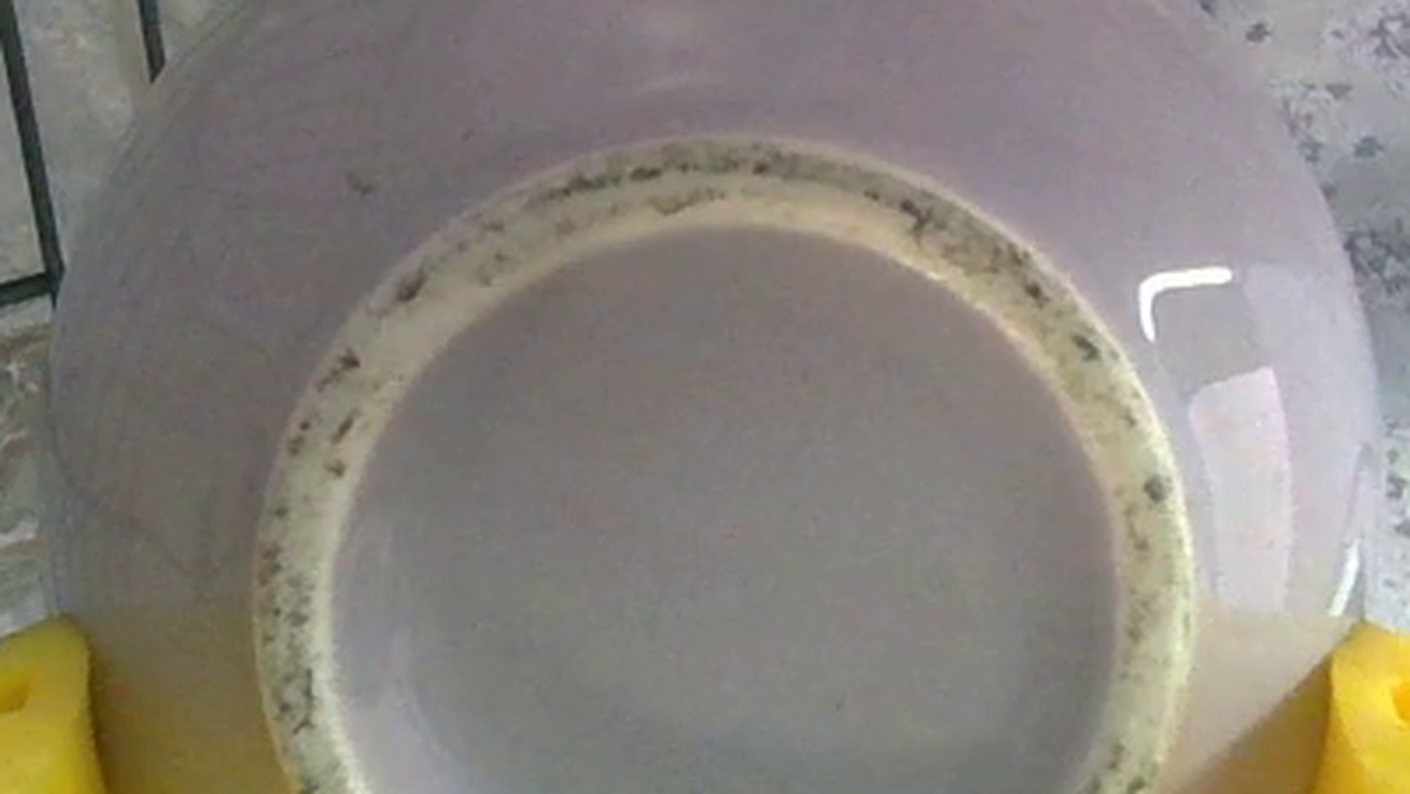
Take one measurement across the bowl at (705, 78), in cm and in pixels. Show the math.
Real size ≈ 7.9 cm
Opposite edges: (54, 423), (1376, 423)
Apparent size = 1376 − 54 = 1322 px
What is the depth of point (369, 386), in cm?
6.7
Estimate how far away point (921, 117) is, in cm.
7.0
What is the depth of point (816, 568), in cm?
7.1
